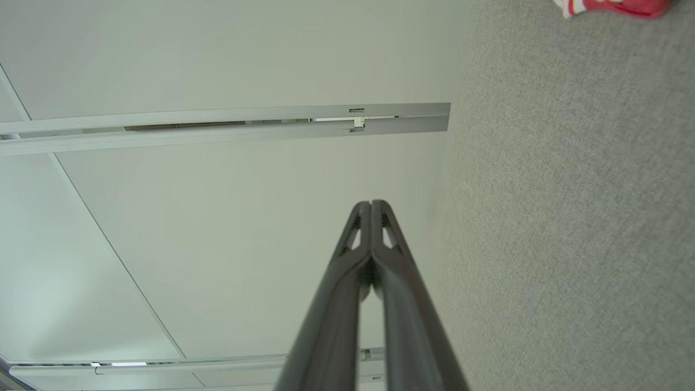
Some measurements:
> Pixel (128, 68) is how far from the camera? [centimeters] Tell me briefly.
Looking through the camera, pixel (128, 68) is about 65.9 cm away.
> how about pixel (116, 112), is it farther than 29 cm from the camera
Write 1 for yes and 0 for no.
1
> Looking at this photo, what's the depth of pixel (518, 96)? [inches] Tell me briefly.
Seen from the camera, pixel (518, 96) lies at a depth of 8.6 in.
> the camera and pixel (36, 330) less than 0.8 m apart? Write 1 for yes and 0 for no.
0
